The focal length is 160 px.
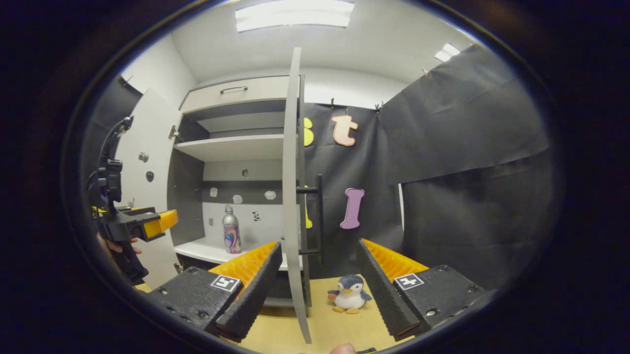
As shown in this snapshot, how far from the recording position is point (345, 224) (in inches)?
37.01

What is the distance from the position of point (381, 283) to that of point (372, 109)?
1.290m

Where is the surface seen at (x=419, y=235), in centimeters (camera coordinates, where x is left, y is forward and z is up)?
(-58.3, 69.2, -35.1)

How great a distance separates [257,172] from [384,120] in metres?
0.945

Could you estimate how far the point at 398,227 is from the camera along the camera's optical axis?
93.4 cm

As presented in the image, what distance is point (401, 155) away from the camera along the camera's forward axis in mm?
849

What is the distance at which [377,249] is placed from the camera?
0.392 feet

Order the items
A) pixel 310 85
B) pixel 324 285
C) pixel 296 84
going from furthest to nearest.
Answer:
pixel 310 85, pixel 324 285, pixel 296 84

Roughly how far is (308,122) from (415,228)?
102.7cm

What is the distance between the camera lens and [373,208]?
0.962m

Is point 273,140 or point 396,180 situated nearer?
point 273,140

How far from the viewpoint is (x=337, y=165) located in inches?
38.18

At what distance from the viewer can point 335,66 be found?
5.163 ft

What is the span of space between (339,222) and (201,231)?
2.595 feet

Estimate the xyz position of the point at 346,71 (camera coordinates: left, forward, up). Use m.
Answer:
(-0.402, 1.532, 1.603)

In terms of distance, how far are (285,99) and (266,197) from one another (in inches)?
17.97

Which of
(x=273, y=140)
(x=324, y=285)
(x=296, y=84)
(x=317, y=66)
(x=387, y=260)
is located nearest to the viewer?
(x=387, y=260)

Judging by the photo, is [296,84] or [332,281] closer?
[296,84]

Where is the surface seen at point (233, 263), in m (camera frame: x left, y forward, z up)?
(0.065, 0.094, -0.073)

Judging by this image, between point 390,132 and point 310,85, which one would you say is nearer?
point 390,132

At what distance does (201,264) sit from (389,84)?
2667mm

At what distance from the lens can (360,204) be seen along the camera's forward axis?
0.961 m

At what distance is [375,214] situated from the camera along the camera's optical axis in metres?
0.955
